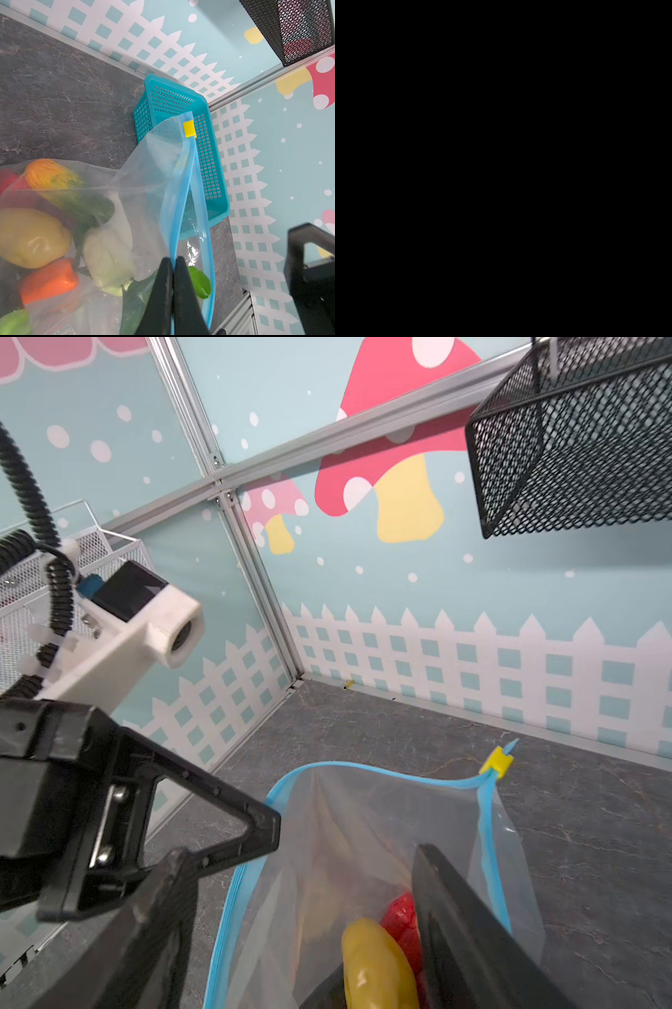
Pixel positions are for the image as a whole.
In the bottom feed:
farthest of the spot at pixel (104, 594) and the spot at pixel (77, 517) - The spot at pixel (77, 517).
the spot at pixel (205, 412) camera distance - 63 cm.
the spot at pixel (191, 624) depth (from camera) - 20 cm.
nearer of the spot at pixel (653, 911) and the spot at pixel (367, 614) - The spot at pixel (653, 911).
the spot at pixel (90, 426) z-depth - 53 cm.
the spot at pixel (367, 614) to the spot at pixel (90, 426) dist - 52 cm.
